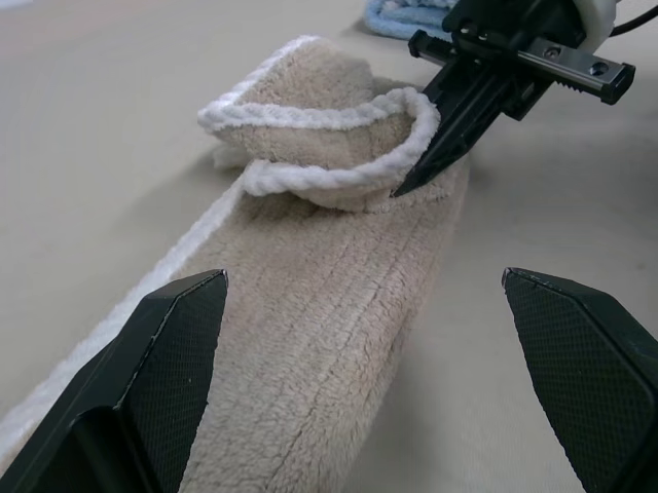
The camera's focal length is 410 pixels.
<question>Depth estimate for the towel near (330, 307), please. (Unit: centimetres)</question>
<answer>About 14.5 cm.</answer>
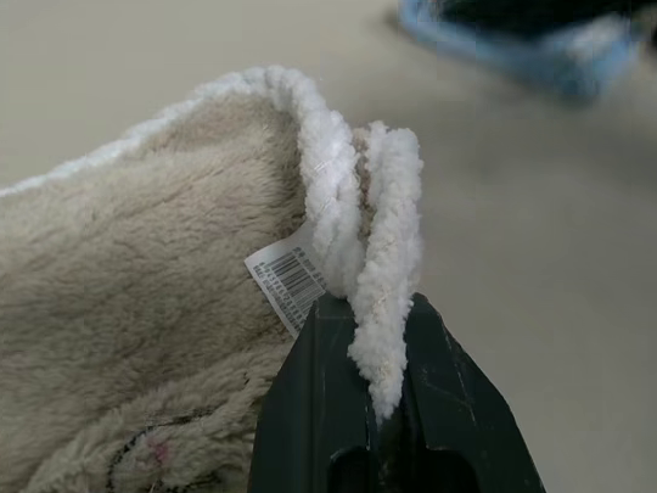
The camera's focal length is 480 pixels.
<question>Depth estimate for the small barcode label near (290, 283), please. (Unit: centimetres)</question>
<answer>About 10.5 cm.</answer>
